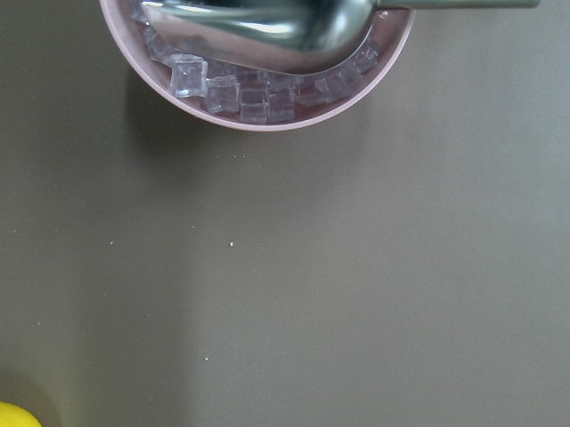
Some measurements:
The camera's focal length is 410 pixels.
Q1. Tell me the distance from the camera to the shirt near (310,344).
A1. No shirt in view, so I can't say.

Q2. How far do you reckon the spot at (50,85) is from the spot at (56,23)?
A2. 52 mm

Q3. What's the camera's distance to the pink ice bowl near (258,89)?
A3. 296 mm

